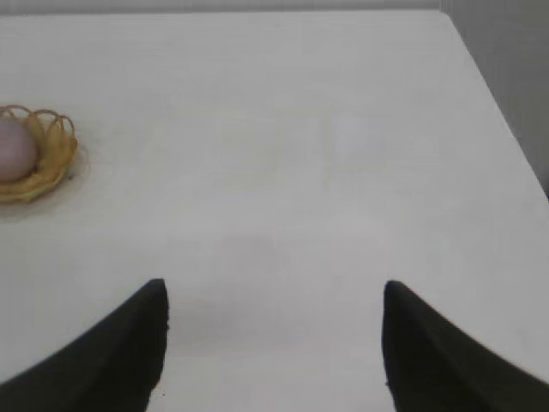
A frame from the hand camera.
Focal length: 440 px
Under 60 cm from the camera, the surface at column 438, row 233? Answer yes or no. yes
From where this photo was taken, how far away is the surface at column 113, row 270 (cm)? 37.8 cm
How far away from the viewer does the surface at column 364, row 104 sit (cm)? 52.1 cm
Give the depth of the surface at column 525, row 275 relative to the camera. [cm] 37.8 cm
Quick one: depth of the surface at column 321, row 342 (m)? 0.340 m
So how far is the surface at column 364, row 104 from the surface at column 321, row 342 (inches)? 11.6 in
